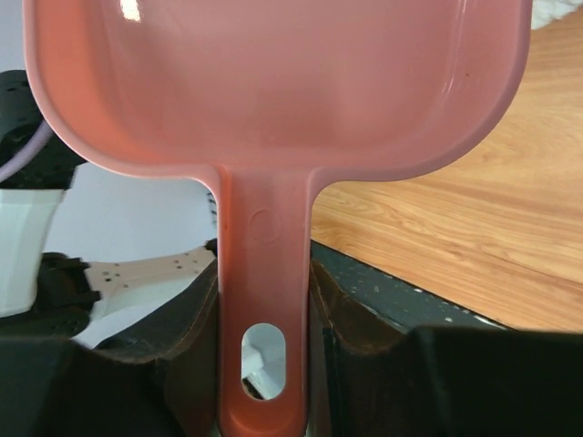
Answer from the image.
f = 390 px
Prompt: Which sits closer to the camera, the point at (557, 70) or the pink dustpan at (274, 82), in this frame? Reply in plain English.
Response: Pretty sure it's the pink dustpan at (274, 82).

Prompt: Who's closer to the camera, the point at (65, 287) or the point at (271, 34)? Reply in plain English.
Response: Closer: the point at (271, 34)

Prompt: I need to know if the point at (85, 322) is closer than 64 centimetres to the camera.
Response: yep

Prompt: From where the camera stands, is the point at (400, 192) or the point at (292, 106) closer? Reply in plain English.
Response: I'd say the point at (292, 106).

